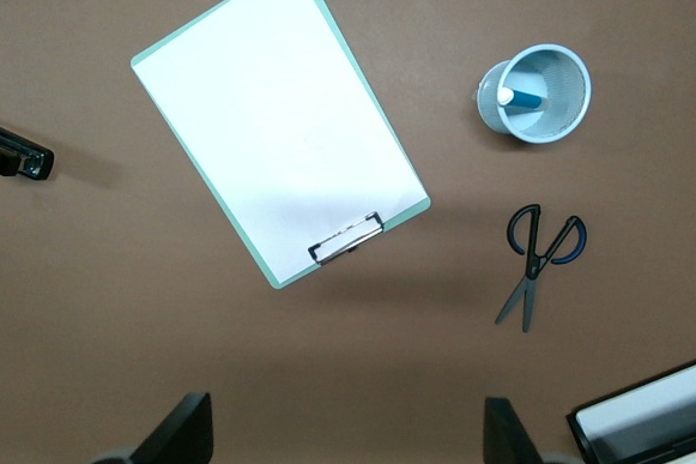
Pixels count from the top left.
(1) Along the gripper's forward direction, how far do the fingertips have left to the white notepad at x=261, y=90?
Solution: Approx. 15.1 inches.
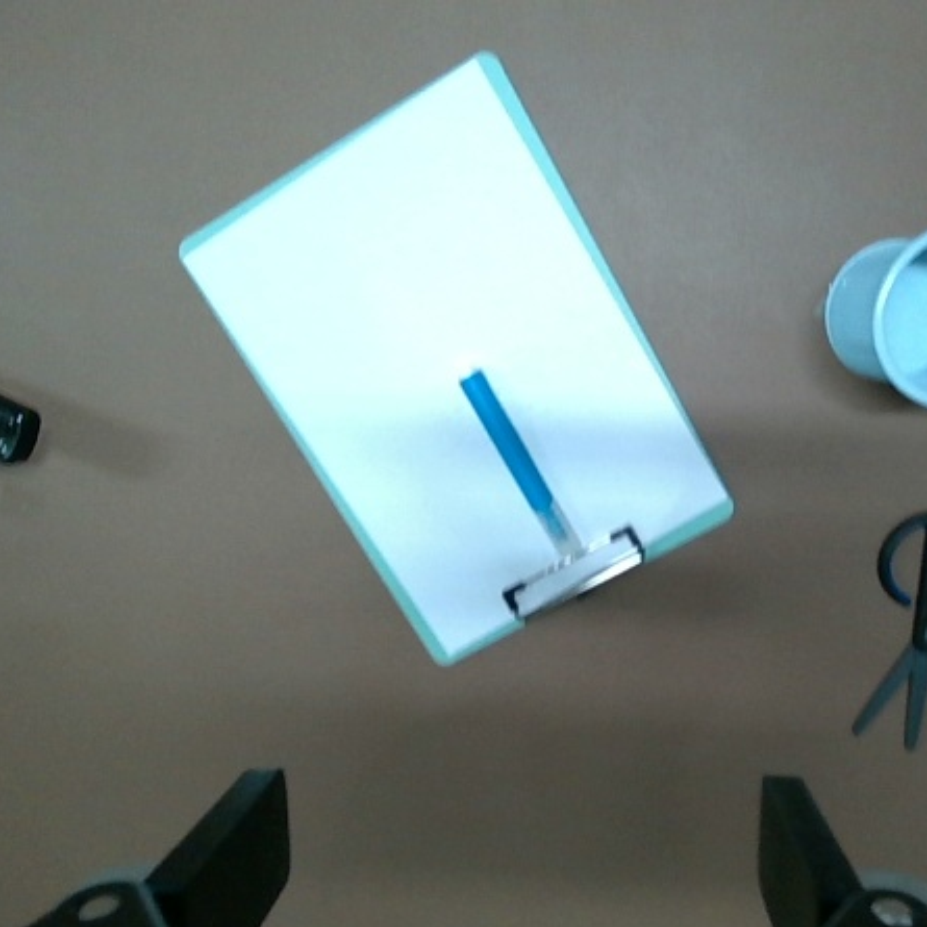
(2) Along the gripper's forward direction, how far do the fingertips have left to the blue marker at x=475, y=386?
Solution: Approx. 13.2 inches.
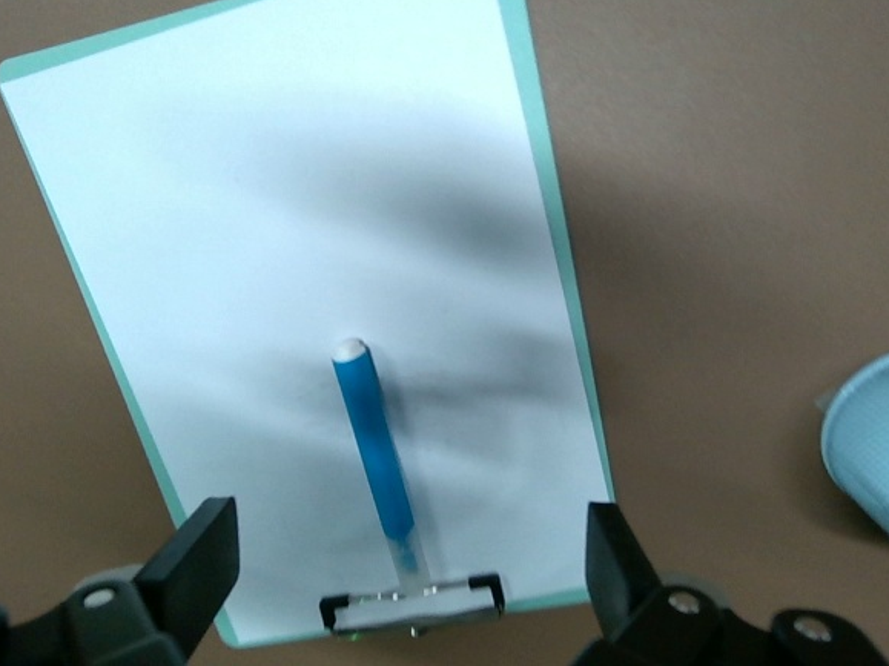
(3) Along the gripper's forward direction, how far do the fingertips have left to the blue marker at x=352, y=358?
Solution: Approx. 4.0 inches.
